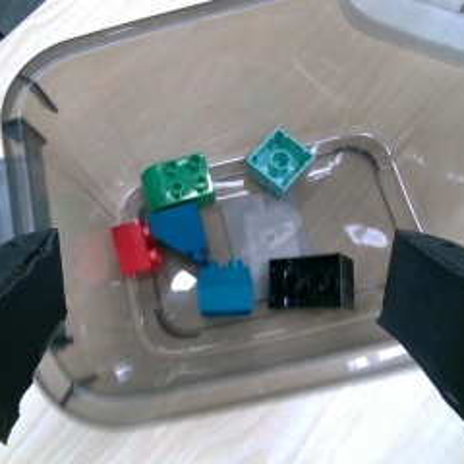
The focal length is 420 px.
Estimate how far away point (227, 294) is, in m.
0.246
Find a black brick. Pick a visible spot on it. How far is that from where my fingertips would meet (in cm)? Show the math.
Where the fingertips would meet: pixel (224, 259), depth ≈ 11.4 cm
Black brick: pixel (310, 283), depth ≈ 25.0 cm
Ahead = object depth − fingertip depth = 25.0 − 11.4 = 13.6 cm
Right of the fingertips ≈ 6.2 cm
Down from the fingertips ≈ 2.3 cm
Straight-line distance = √(ahead² + right² + down²) = √(13.6² + 6.2² + 2.3²) = 15.1 cm
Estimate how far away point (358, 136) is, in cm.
29.9
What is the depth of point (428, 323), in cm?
8.5
